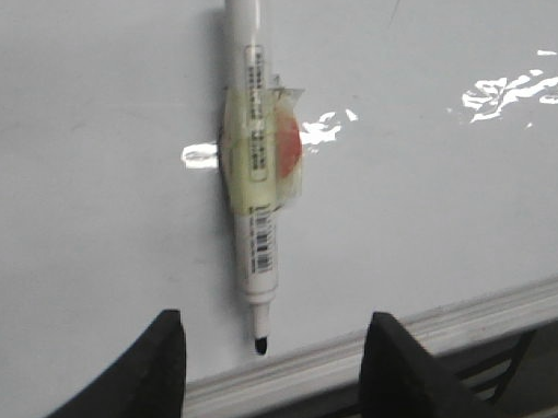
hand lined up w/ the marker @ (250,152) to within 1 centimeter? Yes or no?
No.
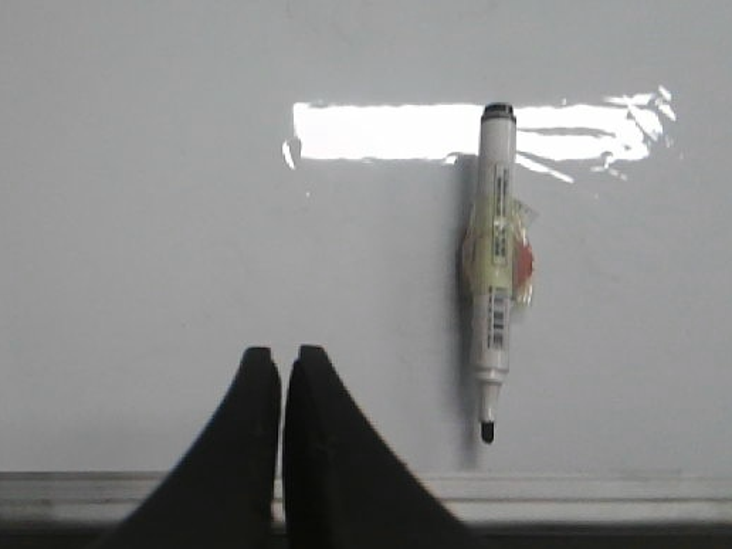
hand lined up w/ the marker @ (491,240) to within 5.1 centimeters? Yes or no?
No.
